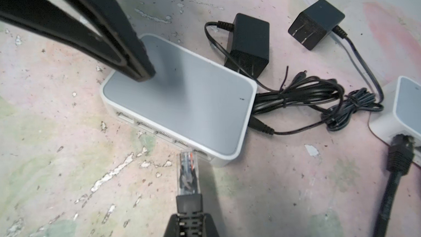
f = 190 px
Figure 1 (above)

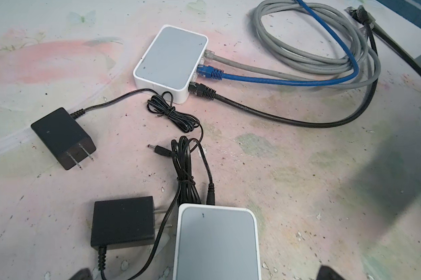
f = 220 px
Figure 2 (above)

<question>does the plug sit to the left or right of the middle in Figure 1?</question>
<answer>right</answer>
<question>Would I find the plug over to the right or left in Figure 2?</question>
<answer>left</answer>
